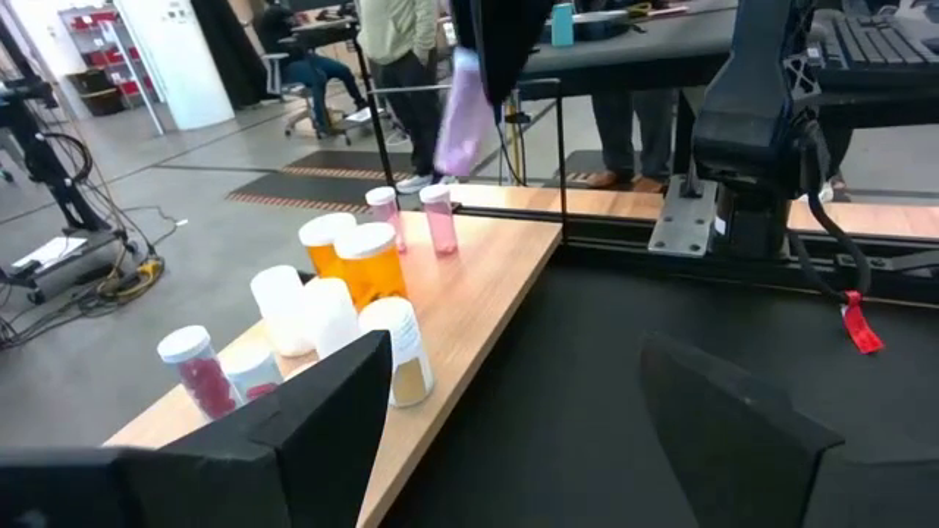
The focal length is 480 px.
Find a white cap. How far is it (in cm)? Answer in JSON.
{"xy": [327, 226], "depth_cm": 37.6}
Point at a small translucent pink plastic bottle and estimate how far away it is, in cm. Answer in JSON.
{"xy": [379, 197], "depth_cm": 42.9}
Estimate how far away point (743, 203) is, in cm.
40.1
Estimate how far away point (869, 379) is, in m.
0.309
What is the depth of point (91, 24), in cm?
455.9
